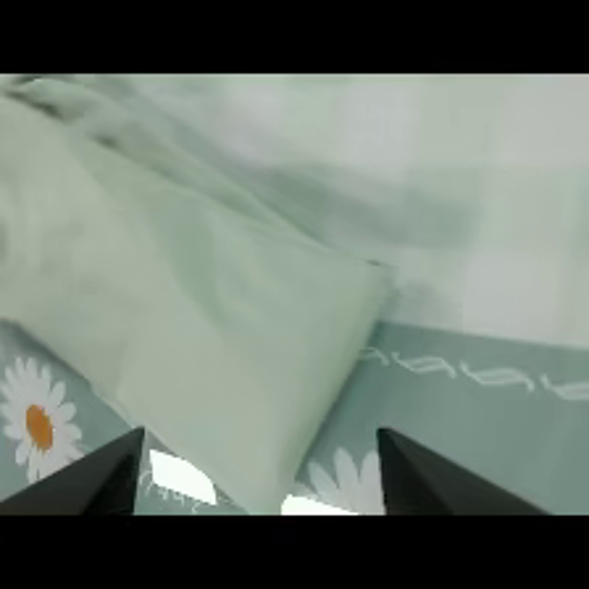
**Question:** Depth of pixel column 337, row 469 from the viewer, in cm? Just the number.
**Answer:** 35.0

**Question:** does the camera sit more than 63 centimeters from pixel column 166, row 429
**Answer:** no

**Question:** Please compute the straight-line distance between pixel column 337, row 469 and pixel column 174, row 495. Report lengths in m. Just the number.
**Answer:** 0.157

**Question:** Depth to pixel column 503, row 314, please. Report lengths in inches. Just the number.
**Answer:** 10.9

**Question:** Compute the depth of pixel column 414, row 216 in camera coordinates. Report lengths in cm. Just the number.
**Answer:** 29.7

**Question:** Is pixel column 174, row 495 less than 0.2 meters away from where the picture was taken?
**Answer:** no

